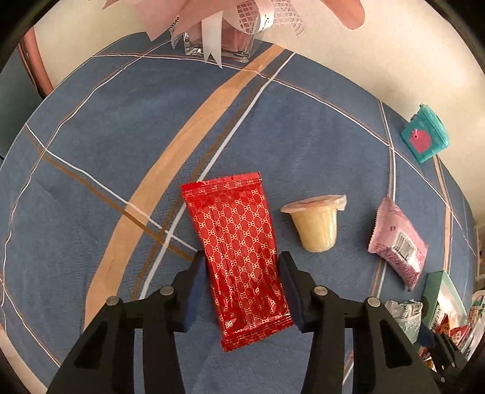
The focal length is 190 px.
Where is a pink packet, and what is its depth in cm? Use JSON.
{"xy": [394, 240], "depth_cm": 12.0}
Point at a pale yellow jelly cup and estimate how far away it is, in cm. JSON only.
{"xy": [314, 215], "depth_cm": 11.2}
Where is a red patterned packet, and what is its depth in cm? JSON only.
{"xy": [228, 208], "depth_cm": 12.4}
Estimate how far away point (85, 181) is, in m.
0.13
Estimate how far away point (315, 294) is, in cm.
7.2
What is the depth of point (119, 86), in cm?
17.4
